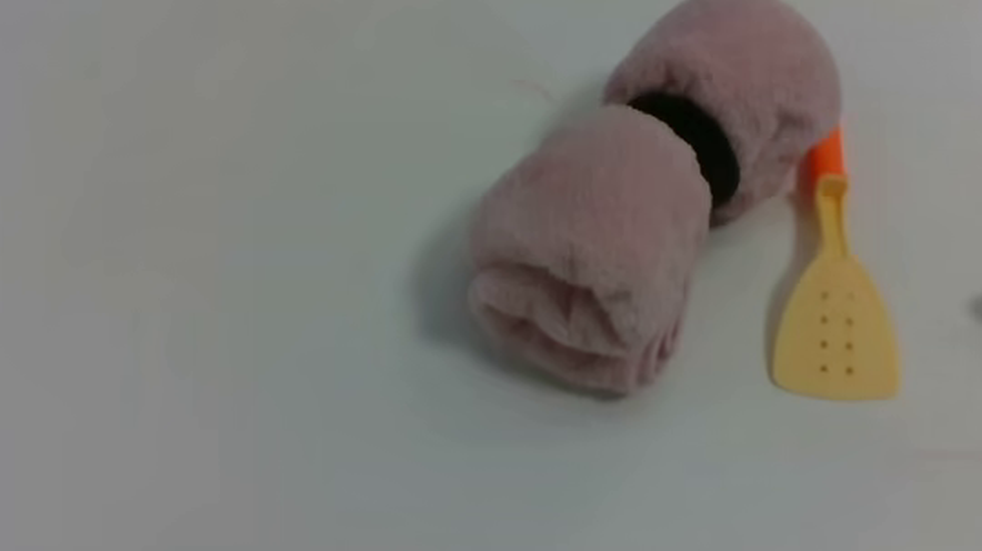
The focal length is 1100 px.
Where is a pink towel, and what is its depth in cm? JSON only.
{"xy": [590, 233], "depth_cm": 38.7}
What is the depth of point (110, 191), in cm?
50.5
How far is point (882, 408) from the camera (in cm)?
42.1
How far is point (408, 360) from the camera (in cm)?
44.1
